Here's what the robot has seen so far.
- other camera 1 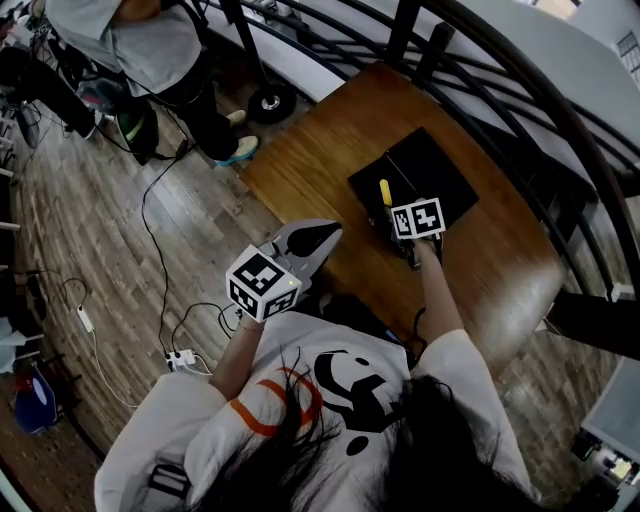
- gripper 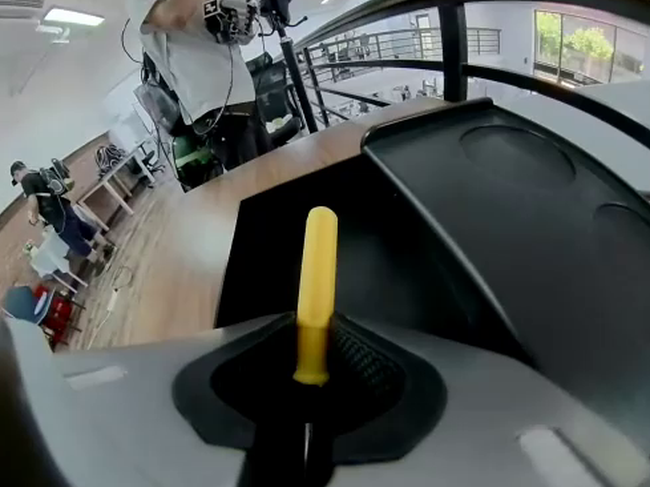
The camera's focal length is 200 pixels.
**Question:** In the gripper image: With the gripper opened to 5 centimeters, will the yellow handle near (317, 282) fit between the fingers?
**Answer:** yes

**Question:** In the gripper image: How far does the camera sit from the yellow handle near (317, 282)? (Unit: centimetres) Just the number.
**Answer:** 10.1

